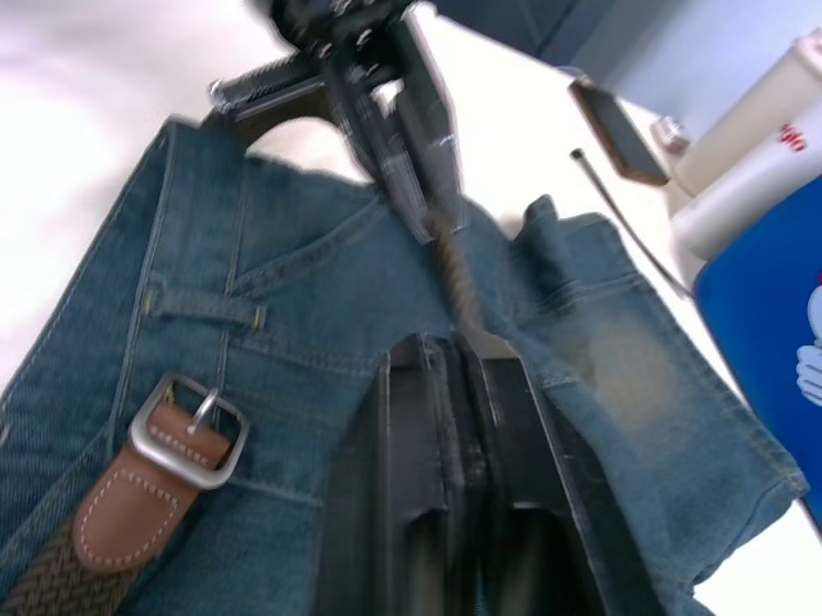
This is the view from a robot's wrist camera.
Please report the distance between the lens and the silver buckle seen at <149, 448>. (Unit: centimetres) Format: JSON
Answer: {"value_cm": 17.4}
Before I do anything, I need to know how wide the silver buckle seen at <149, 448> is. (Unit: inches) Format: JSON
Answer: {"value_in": 1.6}
